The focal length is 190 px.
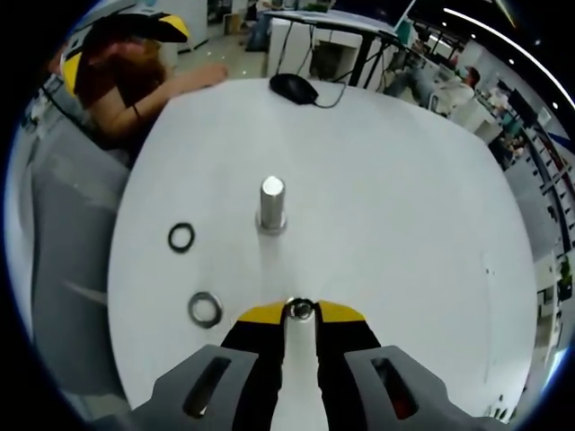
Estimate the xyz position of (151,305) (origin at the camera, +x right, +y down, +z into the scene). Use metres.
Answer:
(-0.151, 0.091, 0.142)

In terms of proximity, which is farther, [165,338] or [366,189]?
[366,189]

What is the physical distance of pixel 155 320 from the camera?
137 millimetres

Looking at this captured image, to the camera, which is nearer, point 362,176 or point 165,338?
point 165,338

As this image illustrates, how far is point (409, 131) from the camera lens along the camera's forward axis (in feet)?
1.076

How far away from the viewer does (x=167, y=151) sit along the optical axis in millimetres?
228

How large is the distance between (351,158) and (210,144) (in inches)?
8.05

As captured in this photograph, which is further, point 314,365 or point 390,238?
point 390,238

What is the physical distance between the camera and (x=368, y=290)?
0.179 metres

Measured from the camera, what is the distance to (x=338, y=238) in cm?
20.1

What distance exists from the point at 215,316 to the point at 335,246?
0.463 feet

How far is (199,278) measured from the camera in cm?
16.4

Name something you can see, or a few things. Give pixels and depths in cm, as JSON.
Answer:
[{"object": "small silver washer", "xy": [298, 310], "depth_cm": 12.0}]

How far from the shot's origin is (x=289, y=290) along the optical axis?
0.565 feet

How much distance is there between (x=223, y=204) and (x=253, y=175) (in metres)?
0.052

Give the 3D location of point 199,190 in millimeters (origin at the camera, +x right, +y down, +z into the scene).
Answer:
(-113, -34, 206)

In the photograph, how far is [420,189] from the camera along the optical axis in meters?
0.254
